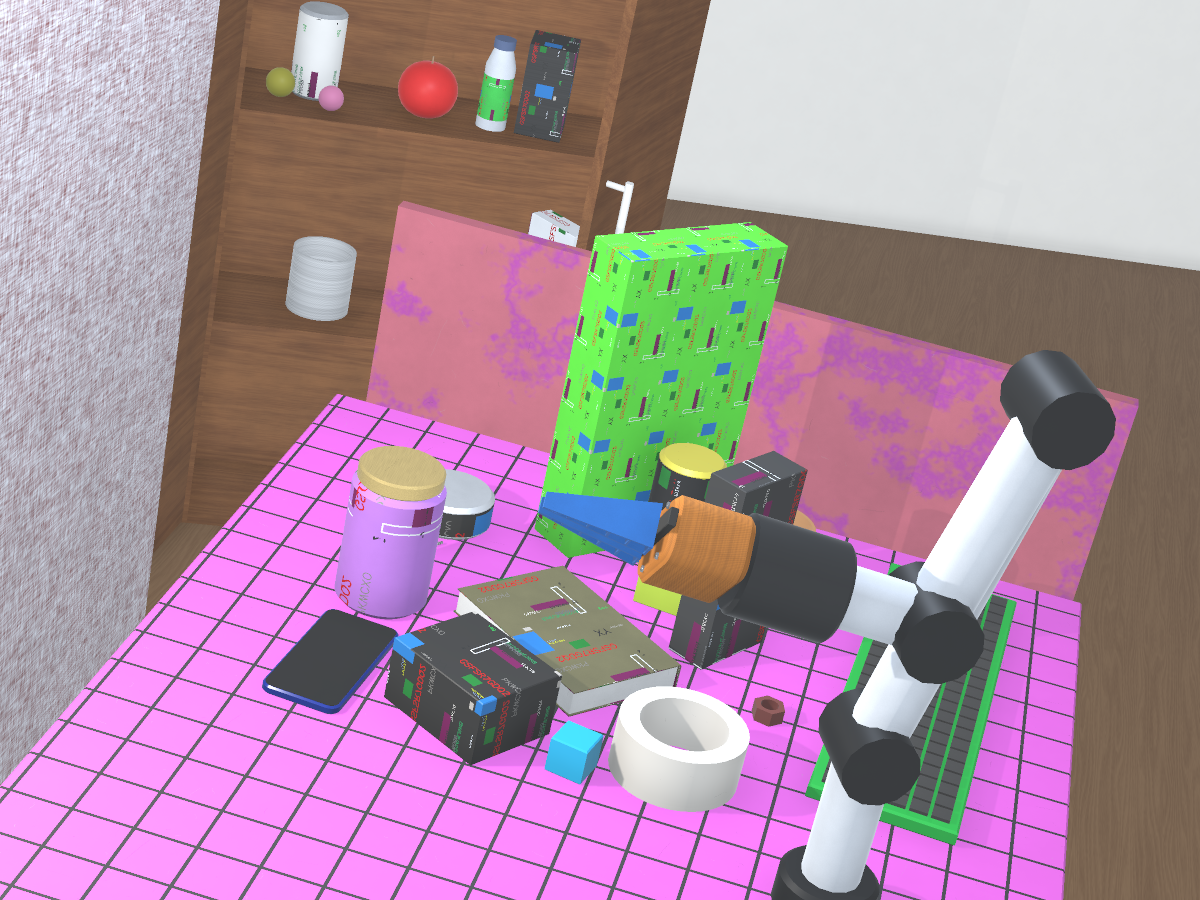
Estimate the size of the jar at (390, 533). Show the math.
Actual size ≈ 15.2 cm
Opposite edges: (375, 617), (406, 447)
Size in pixels = √((406 - 375)² + (617 - 447)²) = 173 px
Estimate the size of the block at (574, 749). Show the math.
Actual size ≈ 4.4 cm
Opposite edges: (563, 777), (584, 727)
Size in pixels = √((584 - 563)² + (777 - 727)²) = 54 px
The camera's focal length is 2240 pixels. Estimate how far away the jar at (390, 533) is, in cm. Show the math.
Depth = focal length × actual size / size in pixels = 2240 × 15.2 / 173 = 196.8 cm
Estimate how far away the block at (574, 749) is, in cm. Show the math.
Depth = focal length × actual size / size in pixels = 2240 × 4.4 / 54 = 182.5 cm
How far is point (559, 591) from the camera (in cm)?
205.1
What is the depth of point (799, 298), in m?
4.525
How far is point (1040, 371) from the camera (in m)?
1.553
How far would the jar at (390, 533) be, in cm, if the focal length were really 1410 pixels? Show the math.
Depth = focal length × actual size / size in pixels = 1410 × 15.2 / 173 = 123.9 cm
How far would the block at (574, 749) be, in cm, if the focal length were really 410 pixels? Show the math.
Depth = focal length × actual size / size in pixels = 410 × 4.4 / 54 = 33.4 cm
